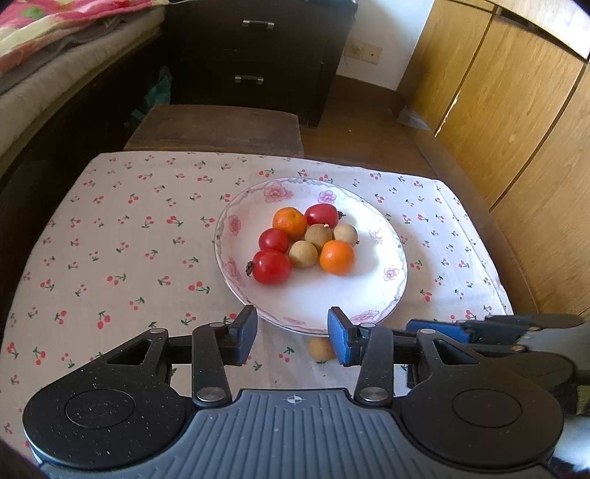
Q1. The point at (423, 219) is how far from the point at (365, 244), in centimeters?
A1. ~12.8 centimeters

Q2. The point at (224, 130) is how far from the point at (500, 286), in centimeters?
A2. ~47.2 centimeters

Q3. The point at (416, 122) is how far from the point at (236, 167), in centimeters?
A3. ~103.2 centimeters

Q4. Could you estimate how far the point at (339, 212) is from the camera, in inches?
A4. ~11.4 inches

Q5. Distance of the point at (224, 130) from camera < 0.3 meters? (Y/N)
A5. N

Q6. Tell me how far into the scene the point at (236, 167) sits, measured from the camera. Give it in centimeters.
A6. ~34.4 centimeters

